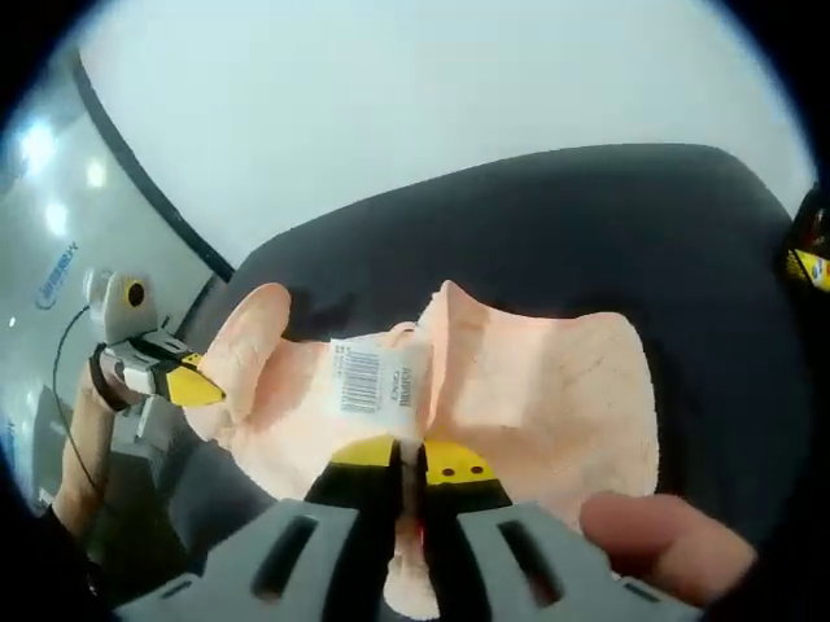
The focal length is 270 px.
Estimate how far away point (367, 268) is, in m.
0.328
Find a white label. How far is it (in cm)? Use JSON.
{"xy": [379, 379], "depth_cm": 12.4}
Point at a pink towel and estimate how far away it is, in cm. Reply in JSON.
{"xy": [549, 398], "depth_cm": 14.0}
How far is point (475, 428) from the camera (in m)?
0.145
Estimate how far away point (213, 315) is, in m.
0.557
